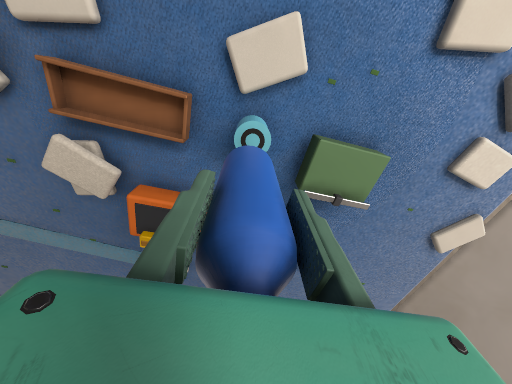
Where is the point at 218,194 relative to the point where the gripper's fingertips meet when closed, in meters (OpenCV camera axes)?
(-0.021, 0.005, -0.024)

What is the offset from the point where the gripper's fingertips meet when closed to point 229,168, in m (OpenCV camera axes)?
(-0.018, -0.016, 0.007)

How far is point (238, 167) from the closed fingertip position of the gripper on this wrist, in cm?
1.9

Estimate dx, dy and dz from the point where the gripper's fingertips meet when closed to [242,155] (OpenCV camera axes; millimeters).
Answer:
(-9, -29, 24)

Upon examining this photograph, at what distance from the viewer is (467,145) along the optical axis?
43.9 cm

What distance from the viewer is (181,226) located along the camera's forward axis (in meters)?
0.08

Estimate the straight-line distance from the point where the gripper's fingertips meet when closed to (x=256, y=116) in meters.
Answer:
0.28

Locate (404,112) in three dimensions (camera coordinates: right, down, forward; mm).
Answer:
(313, -168, 399)

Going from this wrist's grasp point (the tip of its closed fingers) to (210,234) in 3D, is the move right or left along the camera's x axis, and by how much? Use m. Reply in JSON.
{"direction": "left", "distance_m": 0.019}

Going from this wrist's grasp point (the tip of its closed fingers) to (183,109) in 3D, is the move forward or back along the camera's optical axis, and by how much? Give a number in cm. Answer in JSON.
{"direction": "forward", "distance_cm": 21.1}

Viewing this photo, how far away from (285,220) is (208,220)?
0.137 ft

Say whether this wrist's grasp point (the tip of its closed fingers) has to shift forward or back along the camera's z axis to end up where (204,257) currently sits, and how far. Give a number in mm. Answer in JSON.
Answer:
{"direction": "back", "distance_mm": 58}

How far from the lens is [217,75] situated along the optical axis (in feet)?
1.17

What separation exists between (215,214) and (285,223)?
3.7 cm

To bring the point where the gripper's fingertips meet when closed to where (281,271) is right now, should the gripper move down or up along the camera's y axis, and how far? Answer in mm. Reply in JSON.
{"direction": "down", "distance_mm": 40}

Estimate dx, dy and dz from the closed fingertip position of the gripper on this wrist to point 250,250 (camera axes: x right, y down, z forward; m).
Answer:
(0.001, 0.029, -0.064)

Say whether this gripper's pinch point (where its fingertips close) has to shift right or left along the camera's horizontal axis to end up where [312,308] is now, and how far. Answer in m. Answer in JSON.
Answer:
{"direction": "right", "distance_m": 0.017}

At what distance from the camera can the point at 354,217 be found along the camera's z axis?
0.53 metres

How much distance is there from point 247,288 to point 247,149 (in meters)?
0.14

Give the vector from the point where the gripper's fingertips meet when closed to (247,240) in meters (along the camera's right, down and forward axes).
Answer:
(-0.001, 0.025, -0.063)
